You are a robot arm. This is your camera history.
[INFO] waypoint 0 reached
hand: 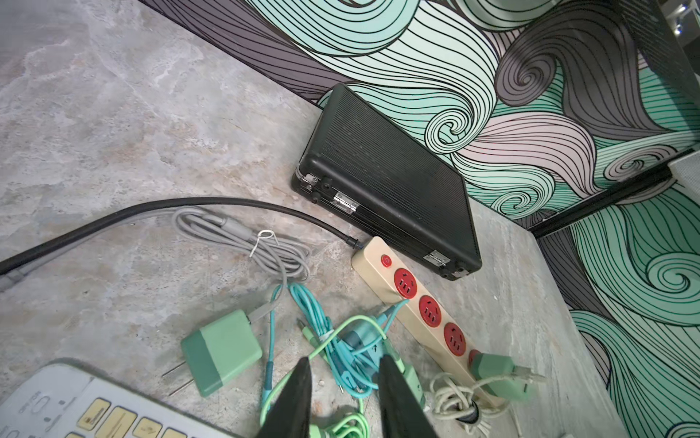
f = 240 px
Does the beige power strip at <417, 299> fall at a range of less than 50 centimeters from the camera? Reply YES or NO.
YES.

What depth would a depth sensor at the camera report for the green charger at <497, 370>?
26.7 centimeters.

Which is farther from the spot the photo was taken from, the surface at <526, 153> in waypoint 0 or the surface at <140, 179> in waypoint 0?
The surface at <526, 153> in waypoint 0.

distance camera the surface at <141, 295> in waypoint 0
19.2 centimeters.

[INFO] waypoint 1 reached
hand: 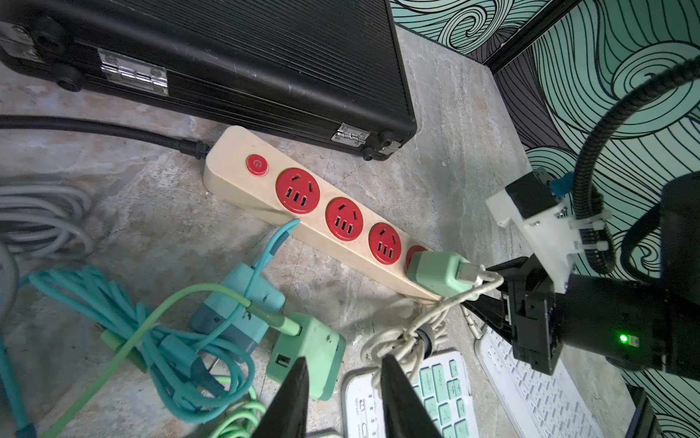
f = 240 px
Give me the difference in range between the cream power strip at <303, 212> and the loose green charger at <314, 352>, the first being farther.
3.4 centimeters.

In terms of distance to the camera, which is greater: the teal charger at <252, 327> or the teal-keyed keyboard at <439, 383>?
The teal-keyed keyboard.

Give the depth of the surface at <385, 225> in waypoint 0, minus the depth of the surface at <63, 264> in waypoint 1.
19.0 centimeters.

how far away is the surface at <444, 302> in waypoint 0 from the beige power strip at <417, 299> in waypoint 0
9.8 centimeters.

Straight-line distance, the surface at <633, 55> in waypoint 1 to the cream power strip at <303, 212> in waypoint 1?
68.5 centimeters.

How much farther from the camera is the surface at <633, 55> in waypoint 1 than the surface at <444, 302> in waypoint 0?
7.6 centimeters.

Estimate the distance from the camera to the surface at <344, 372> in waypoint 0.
21.1 centimeters.

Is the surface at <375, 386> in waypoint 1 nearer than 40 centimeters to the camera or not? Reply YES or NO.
YES.

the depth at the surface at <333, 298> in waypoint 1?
21.5 centimeters.

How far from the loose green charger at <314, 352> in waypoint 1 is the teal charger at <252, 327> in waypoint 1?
4.2 centimeters.

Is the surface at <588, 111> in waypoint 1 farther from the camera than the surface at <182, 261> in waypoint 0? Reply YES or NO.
YES.

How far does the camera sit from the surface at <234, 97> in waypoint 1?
18.2 centimeters.

